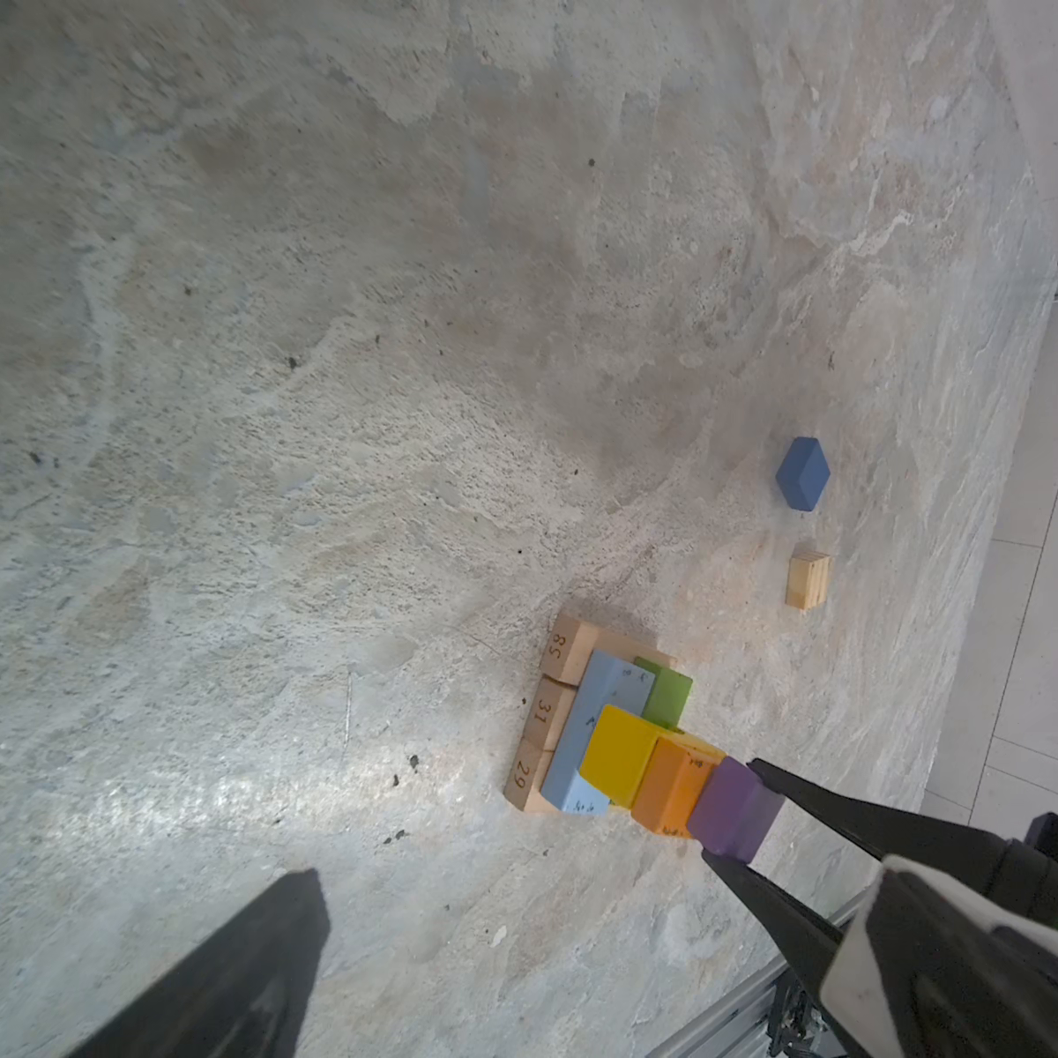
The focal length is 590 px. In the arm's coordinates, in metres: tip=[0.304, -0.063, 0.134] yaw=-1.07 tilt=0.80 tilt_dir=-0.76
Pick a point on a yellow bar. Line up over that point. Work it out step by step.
Yellow bar: pixel (617, 756)
Spot straight below the gripper: (301, 667)
Offset right in the image ~ 0.093 m
Offset up in the image ~ -0.049 m
Image right, in the arm's axes = (cos(yaw), sin(yaw)) = (cos(-1.07), sin(-1.07)) = (0.480, -0.877)
Image up, in the arm's axes = (-sin(yaw), cos(yaw)) = (0.877, 0.480)
Move = offset right * image right + offset up * image up = 0.093 * (0.480, -0.877) + (-0.049) * (0.877, 0.480) = (0.002, -0.105) m
Target = tip + move = (0.304, -0.063) + (0.002, -0.105) = (0.306, -0.168) m
Distance to move = sqrt(0.002**2 + (-0.105)**2) = 0.105 m
Lined up before moving (within 0.02 m)? 0.105 >= 0.02, so no
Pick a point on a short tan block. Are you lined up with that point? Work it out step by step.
Short tan block: pixel (807, 580)
Spot straight below the gripper: (301, 667)
Offset right in the image ~ 0.299 m
Offset up in the image ~ -0.030 m, after correcting for the viewing angle (in raw pixels, the point is above the landing spot)
Image right, in the arm's axes = (cos(yaw), sin(yaw)) = (cos(-1.07), sin(-1.07)) = (0.480, -0.877)
Image up, in the arm's axes = (-sin(yaw), cos(yaw)) = (0.877, 0.480)
Move = offset right * image right + offset up * image up = 0.299 * (0.480, -0.877) + (-0.030) * (0.877, 0.480) = (0.117, -0.277) m
Target = tip + move = (0.304, -0.063) + (0.117, -0.277) = (0.421, -0.340) m
Distance to move = sqrt(0.117**2 + (-0.277)**2) = 0.301 m
Lined up (within 0.02 m)? 0.301 >= 0.02, so no
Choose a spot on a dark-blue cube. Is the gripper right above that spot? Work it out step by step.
Dark-blue cube: pixel (802, 473)
Spot straight below the gripper: (301, 667)
Offset right in the image ~ 0.277 m
Offset up in the image ~ 0.036 m
Image right, in the arm's axes = (cos(yaw), sin(yaw)) = (cos(-1.07), sin(-1.07)) = (0.480, -0.877)
Image up, in the arm's axes = (-sin(yaw), cos(yaw)) = (0.877, 0.480)
Move = offset right * image right + offset up * image up = 0.277 * (0.480, -0.877) + 0.036 * (0.877, 0.480) = (0.165, -0.226) m
Target = tip + move = (0.304, -0.063) + (0.165, -0.226) = (0.469, -0.289) m
Distance to move = sqrt(0.165**2 + (-0.226)**2) = 0.280 m
Lined up (within 0.02 m)? 0.280 >= 0.02, so no
